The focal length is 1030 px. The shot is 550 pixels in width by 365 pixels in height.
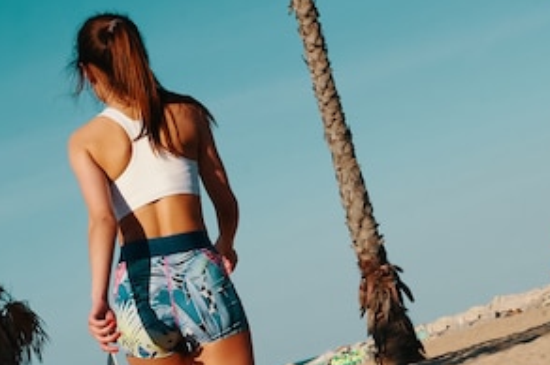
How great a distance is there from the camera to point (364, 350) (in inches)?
1796

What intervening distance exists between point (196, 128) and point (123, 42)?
0.41 metres

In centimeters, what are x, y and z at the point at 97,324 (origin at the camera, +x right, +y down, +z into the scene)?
(-60, 48, 345)

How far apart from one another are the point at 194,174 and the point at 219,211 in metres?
0.29

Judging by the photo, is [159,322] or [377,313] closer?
[159,322]

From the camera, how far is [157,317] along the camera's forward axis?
3.46m

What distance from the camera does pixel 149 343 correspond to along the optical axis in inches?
136

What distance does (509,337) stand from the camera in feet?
65.8

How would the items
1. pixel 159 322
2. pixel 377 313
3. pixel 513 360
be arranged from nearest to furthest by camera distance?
pixel 159 322
pixel 513 360
pixel 377 313

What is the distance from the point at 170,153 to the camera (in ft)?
11.9

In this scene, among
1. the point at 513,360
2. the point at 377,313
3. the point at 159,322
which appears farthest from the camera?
the point at 377,313

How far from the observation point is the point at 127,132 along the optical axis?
11.7 ft

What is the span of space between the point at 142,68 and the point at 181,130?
0.26m

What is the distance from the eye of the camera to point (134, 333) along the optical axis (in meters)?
3.48

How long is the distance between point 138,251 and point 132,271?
7 cm

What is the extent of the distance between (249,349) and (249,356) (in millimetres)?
32

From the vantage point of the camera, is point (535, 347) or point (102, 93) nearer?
point (102, 93)

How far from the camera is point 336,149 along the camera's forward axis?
17.4 metres

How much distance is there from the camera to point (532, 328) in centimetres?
2145

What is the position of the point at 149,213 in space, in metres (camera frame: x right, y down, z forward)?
(-0.44, 0.11, 3.56)

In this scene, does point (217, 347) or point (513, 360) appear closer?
point (217, 347)

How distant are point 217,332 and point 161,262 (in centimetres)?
31

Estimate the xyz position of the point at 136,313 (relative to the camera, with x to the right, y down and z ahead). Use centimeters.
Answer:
(-47, 45, 347)
